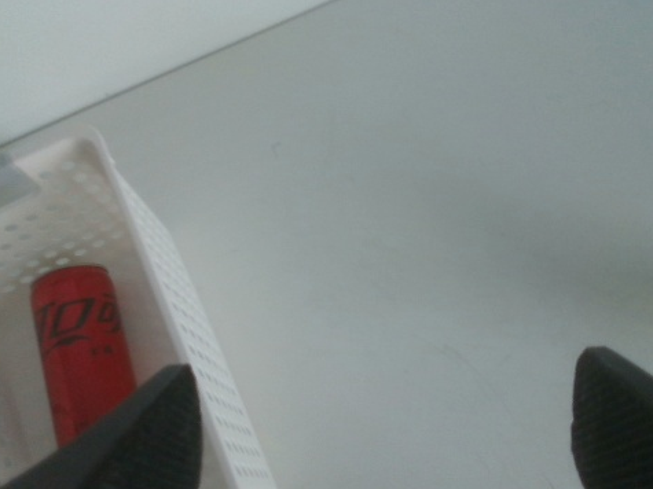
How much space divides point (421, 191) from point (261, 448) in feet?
0.760

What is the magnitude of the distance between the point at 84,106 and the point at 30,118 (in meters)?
0.046

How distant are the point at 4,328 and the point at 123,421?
17.44 inches

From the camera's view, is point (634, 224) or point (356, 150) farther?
point (356, 150)

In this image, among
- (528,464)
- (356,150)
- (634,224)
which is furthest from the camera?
(356,150)

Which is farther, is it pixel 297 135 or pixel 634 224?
pixel 297 135

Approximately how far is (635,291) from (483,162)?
15.3 centimetres

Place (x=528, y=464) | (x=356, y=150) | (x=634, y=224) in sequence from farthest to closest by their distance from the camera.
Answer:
1. (x=356, y=150)
2. (x=634, y=224)
3. (x=528, y=464)

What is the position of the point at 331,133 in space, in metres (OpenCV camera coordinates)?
(0.005, -0.095, 0.537)

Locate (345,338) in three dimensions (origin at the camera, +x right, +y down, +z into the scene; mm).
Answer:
(15, 71, 470)

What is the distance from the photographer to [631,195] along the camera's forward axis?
471 mm

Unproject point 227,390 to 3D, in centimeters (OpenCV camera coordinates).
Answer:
(-6.7, 9.9, 42.8)

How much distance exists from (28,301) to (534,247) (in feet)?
1.264

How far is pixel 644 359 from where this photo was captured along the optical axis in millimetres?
426

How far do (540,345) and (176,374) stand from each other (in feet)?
1.246

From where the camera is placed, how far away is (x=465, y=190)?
0.497 m

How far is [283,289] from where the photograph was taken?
494 millimetres

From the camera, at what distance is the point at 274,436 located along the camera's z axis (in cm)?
45.4

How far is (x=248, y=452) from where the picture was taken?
1.313 ft

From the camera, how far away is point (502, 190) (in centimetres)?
49.1

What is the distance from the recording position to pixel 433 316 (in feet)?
1.521

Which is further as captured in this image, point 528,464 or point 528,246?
point 528,246

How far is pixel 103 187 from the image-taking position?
434 millimetres
